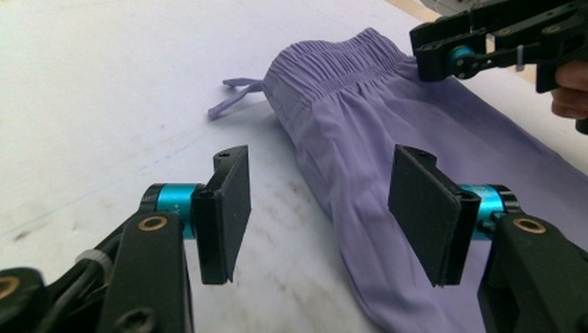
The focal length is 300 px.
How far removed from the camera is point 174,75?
0.212 meters

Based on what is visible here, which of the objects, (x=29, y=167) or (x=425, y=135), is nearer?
(x=29, y=167)

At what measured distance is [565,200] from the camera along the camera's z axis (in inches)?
8.18

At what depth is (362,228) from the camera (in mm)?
143

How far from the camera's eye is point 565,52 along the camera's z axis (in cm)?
16.1

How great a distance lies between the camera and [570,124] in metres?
0.282

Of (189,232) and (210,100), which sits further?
(210,100)

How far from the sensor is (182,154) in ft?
0.557

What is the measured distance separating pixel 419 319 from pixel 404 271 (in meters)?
0.019

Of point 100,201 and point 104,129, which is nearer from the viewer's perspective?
point 100,201

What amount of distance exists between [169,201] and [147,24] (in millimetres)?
230

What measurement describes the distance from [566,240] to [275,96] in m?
0.157

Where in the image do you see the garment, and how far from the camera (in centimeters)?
(361, 125), 18.9 centimeters

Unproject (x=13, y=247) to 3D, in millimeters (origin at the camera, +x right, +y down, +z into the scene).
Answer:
(-115, 33, 123)

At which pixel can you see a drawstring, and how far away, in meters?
(233, 100), 0.198 meters

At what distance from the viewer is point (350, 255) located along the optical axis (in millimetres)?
134

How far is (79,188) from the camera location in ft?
0.475

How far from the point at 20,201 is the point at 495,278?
184 millimetres

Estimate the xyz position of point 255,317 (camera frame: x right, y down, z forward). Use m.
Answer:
(-0.016, 0.062, 0.124)
